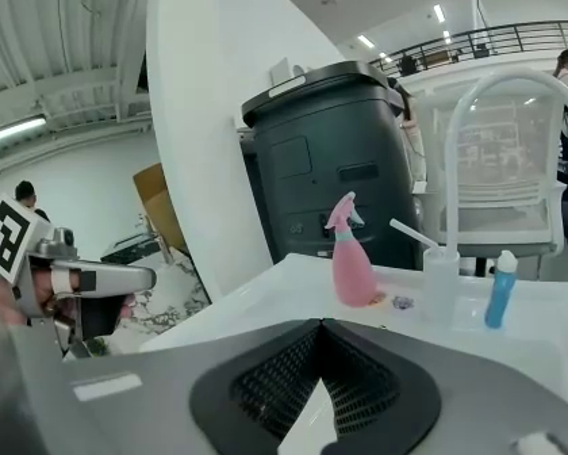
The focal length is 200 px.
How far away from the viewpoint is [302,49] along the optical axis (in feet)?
6.630

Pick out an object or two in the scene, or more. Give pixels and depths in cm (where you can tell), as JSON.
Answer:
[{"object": "dark bin", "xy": [332, 172], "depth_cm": 60.3}, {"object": "clear cup", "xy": [438, 279]}]

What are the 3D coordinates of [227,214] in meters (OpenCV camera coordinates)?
(-0.195, -0.044, 0.711)

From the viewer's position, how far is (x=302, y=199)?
0.694 metres

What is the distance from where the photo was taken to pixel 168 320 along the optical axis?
83.9 cm

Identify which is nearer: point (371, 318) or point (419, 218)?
point (371, 318)

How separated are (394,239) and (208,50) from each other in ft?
3.080

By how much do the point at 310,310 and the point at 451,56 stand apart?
21.693ft

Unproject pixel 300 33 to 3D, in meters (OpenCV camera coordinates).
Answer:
(0.099, -2.478, 1.994)

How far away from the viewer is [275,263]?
90.4 cm

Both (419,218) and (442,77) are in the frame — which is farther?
(442,77)

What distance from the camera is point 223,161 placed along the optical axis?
69.1 cm

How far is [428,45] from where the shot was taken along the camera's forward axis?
3.328m

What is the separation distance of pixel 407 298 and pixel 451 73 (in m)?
6.183

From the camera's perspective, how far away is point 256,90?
1.669 metres

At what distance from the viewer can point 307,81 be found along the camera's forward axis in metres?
0.492

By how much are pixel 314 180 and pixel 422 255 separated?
476 millimetres
